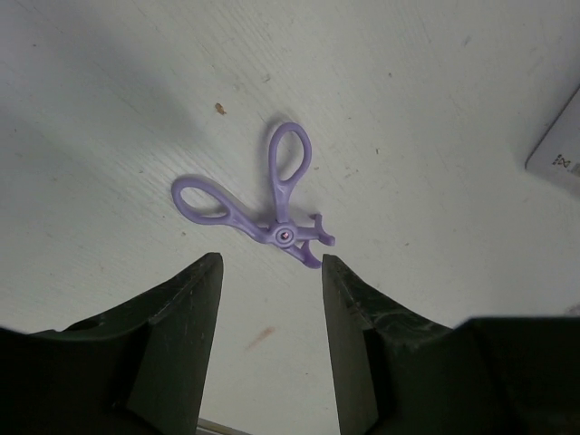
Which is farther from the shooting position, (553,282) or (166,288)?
(553,282)

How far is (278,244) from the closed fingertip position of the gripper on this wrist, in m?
0.07

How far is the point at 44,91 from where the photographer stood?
16.0 centimetres

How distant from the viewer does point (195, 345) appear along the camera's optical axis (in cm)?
10.8

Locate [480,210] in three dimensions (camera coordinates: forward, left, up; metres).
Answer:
(0.297, -0.166, 0.009)

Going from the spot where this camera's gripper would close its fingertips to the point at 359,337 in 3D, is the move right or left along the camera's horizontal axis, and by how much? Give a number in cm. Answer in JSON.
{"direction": "right", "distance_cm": 2.0}

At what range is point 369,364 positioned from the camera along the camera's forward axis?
0.06 m

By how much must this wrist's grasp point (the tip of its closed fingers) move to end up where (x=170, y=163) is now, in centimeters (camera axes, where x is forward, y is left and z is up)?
(4.6, 5.7, 4.8)

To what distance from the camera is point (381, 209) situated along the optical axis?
0.860 feet

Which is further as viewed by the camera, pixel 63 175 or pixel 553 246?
pixel 553 246

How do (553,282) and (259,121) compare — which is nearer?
(259,121)

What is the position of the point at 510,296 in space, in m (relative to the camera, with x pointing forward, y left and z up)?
(0.388, -0.251, -0.084)

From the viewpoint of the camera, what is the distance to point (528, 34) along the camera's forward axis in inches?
8.79

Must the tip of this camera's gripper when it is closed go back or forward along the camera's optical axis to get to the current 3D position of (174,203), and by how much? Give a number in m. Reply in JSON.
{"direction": "forward", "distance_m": 0.057}

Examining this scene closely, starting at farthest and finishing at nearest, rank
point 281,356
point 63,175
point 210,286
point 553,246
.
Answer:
1. point 553,246
2. point 281,356
3. point 63,175
4. point 210,286

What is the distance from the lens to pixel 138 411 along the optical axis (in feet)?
0.23

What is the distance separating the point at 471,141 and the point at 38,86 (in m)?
0.27

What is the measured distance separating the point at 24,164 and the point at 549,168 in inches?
13.41

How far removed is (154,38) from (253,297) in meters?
0.18

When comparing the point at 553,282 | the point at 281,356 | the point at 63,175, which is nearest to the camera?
the point at 63,175

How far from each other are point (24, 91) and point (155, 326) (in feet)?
0.48

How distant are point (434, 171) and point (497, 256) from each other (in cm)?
14.4

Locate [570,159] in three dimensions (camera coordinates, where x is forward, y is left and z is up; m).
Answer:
(0.252, -0.206, 0.044)

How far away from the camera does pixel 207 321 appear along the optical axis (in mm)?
123

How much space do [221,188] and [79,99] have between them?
0.09 metres

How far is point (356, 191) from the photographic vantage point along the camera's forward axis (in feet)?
0.81

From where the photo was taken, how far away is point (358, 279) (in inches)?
4.43
